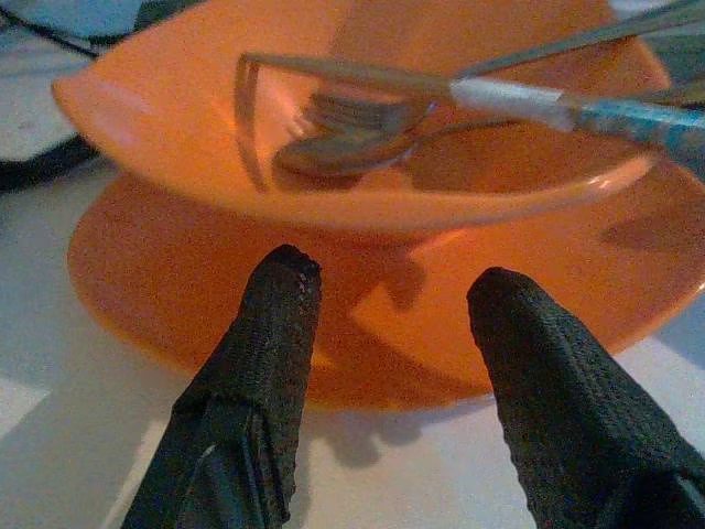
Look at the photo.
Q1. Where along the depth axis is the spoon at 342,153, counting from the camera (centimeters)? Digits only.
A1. 18.3

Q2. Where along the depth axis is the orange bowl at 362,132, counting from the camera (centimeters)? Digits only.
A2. 18.5

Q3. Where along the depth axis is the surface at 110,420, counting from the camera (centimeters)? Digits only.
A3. 13.1

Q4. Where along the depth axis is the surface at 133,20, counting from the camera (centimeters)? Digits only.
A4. 30.6

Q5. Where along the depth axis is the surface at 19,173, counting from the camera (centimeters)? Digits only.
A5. 20.4

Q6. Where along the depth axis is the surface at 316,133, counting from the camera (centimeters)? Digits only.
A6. 19.6

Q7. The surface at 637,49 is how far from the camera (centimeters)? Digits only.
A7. 14.5

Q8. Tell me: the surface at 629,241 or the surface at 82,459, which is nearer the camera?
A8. surface at 82,459

